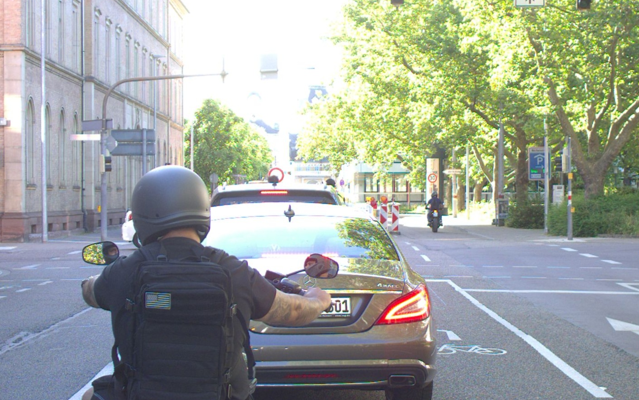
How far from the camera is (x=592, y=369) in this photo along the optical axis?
1374 centimetres

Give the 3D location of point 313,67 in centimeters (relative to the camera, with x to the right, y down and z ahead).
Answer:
(-21, -435, 5181)

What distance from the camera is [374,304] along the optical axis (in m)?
9.79

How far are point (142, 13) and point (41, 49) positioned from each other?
23.7 m

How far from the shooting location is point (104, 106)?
60825 millimetres

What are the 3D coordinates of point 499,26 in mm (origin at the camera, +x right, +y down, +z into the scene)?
(6925, -6628, 60541)

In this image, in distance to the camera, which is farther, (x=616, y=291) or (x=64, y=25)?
(x=64, y=25)

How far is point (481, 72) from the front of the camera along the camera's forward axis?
6969cm

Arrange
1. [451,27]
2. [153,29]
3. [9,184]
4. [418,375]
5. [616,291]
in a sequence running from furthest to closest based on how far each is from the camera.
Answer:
1. [153,29]
2. [451,27]
3. [9,184]
4. [616,291]
5. [418,375]

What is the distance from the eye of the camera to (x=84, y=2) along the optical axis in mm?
58074

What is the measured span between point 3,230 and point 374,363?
131ft

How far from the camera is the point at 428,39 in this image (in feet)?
232

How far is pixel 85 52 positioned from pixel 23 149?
1053 cm

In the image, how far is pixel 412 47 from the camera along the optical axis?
7510 cm

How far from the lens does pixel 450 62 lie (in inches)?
2771

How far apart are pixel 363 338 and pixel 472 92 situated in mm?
64585

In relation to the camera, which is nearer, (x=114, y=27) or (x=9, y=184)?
(x=9, y=184)

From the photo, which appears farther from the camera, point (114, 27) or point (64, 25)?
point (114, 27)

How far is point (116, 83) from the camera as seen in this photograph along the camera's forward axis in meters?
63.1

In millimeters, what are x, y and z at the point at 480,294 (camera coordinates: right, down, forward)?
(2452, 1429, 23930)

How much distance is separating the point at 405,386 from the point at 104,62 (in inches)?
2049

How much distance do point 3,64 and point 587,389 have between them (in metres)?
38.5

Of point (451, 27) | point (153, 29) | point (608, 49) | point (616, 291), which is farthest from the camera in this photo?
point (153, 29)
